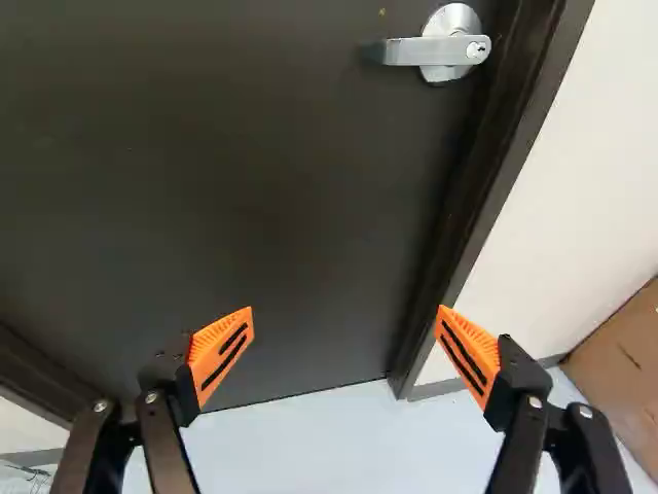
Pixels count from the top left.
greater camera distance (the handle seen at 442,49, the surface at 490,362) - The handle seen at 442,49.
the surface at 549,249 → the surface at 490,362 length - 22.0 inches.
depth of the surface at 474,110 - 14.2 inches.
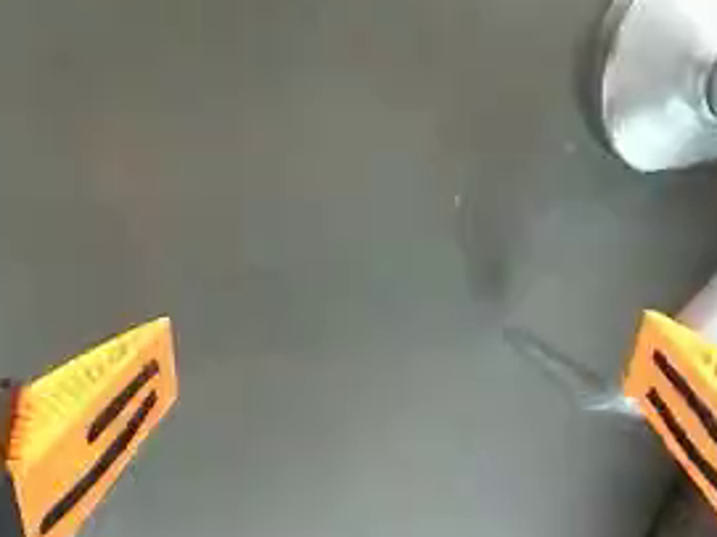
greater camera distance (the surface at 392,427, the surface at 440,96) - The surface at 392,427.
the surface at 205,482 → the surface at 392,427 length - 2.7 inches.
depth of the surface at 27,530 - 5.2 inches.
